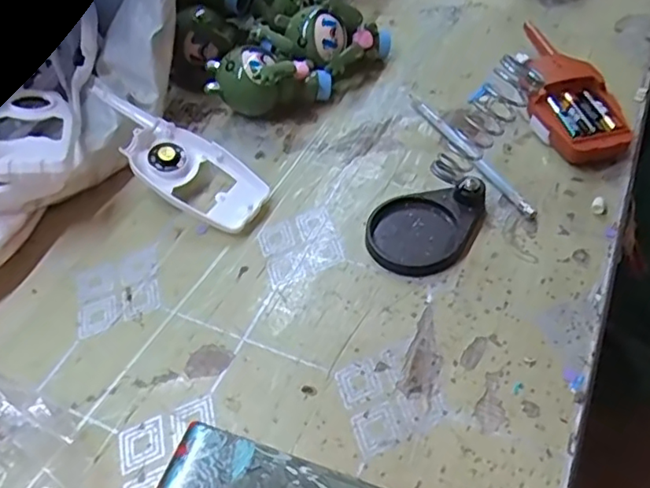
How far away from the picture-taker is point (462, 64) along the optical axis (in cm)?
55.0

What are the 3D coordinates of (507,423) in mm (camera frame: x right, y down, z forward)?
(101, 100, 330)

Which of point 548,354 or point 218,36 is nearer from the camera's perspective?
point 548,354

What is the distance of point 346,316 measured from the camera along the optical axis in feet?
1.260

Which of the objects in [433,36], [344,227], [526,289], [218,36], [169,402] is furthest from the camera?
[433,36]

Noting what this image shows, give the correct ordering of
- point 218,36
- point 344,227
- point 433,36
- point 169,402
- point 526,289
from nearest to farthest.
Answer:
point 169,402 < point 526,289 < point 344,227 < point 218,36 < point 433,36

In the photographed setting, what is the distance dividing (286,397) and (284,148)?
22.3 cm

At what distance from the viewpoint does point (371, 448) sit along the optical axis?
32.7 cm

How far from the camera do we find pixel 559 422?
0.329 meters

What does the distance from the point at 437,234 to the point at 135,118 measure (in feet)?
0.816

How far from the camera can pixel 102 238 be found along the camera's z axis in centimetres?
44.1

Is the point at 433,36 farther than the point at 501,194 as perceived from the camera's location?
Yes

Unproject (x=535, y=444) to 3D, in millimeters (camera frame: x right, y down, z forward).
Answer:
(114, 108, 321)

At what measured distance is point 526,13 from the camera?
59.9 cm

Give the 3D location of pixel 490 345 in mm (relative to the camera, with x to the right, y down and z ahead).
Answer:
(101, 62, 361)

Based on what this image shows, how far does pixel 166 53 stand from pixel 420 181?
0.768ft

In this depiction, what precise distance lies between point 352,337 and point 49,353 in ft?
0.640

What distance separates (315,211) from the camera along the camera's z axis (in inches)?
17.56

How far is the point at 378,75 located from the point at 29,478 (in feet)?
1.384

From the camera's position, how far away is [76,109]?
472 mm

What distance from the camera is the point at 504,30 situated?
596 mm

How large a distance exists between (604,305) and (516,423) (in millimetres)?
104

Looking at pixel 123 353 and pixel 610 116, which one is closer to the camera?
pixel 123 353
